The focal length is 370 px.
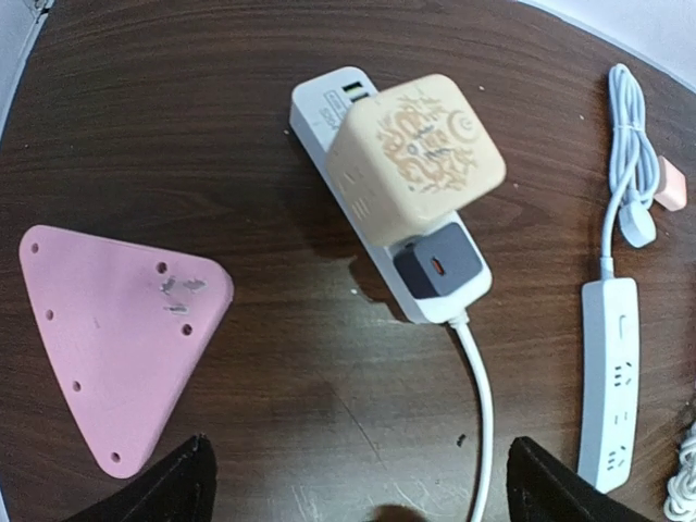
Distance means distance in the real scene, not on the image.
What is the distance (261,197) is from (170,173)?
2.45 inches

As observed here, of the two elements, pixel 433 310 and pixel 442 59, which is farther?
pixel 442 59

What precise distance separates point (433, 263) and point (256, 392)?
4.88 inches

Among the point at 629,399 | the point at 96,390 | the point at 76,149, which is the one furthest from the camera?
the point at 629,399

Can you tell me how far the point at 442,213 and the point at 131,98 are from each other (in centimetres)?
22.3

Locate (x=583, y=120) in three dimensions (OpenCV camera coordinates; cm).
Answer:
(20.9, -14.0, 27.5)

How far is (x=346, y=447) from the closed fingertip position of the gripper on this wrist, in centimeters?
12.5

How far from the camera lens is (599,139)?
27.7 centimetres

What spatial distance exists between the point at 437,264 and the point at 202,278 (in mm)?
114

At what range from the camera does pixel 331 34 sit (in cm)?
23.5

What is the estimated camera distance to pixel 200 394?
0.631 feet

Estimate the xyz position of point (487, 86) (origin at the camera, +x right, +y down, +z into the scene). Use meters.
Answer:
(0.105, -0.149, 0.256)

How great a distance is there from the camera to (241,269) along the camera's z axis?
0.205m

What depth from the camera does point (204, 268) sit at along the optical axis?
17.2 cm

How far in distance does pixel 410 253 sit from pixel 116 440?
0.182m

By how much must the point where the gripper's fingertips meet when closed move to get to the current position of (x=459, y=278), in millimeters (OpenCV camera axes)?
(45, -50, 69)

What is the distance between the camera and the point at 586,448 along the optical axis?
22.7 cm

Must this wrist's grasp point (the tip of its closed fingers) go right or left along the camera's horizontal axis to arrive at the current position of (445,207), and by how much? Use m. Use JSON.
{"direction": "right", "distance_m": 0.032}

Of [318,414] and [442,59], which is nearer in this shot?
[318,414]

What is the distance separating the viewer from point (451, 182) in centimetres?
13.6

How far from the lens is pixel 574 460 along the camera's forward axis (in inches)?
9.29

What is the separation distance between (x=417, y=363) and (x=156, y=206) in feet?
0.618

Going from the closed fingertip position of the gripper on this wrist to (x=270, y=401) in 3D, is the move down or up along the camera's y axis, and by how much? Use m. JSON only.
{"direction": "down", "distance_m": 0.023}

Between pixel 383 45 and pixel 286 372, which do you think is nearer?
pixel 286 372

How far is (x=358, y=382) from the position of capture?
211 millimetres

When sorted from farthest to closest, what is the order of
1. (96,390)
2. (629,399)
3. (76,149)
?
(629,399) → (76,149) → (96,390)

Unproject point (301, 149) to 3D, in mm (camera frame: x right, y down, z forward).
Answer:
(-35, -77, 220)
